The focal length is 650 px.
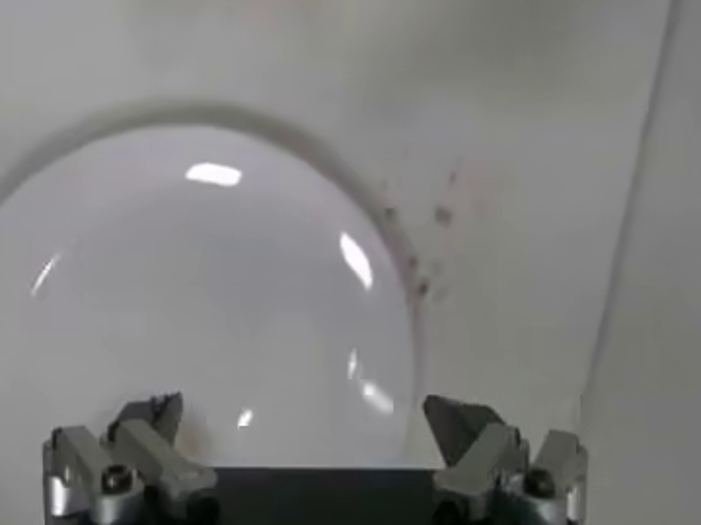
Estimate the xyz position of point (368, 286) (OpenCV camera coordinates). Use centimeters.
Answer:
(1.2, 1.8, 48.9)

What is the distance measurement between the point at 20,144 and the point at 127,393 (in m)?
0.188

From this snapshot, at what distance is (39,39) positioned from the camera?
16.67 inches

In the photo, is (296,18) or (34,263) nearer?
(34,263)

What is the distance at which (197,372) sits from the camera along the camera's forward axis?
0.452 m

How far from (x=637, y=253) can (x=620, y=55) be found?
0.163 m

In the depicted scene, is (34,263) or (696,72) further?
(696,72)

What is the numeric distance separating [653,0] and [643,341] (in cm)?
28.4

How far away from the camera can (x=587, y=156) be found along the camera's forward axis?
0.548m

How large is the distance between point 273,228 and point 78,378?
0.171m

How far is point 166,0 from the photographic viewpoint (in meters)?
0.449

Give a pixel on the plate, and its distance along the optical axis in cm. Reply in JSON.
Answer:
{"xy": [174, 327], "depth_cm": 44.6}

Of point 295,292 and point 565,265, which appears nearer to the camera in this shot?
point 295,292

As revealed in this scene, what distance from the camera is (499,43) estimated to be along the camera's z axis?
525mm

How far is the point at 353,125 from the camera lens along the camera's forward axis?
0.491m

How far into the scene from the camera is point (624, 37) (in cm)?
55.6

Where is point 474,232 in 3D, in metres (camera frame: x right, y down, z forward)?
(0.095, -0.024, 0.520)

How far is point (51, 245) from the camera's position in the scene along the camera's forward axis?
41.3cm
